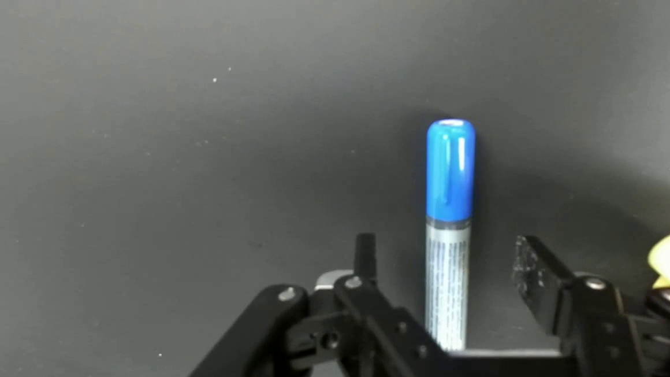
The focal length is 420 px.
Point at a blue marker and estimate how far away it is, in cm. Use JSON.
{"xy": [450, 136], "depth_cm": 15.4}
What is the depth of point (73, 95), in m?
0.170
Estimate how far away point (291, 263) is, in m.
0.195
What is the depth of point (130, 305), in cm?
21.0
